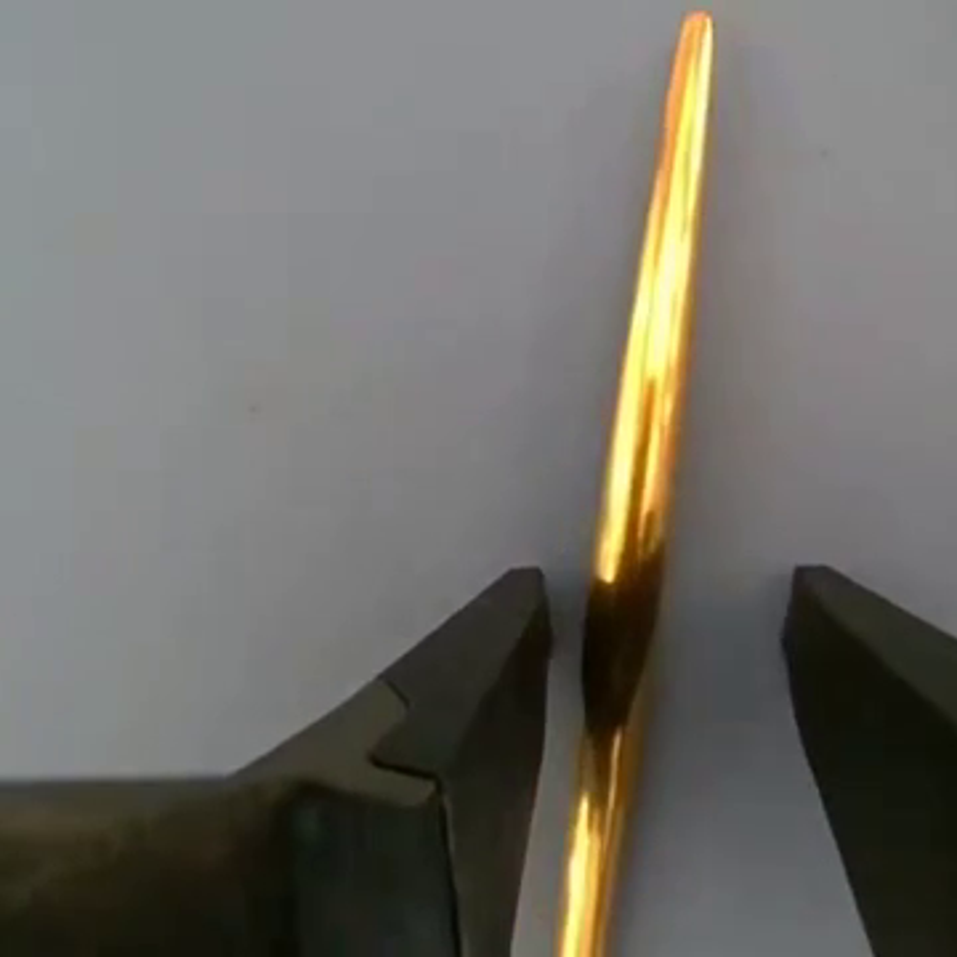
Along the gripper's own axes, the gold utensil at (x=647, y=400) is offset from the fingertips by 0 centimetres to the left, 3 centimetres up and 0 centimetres forward.
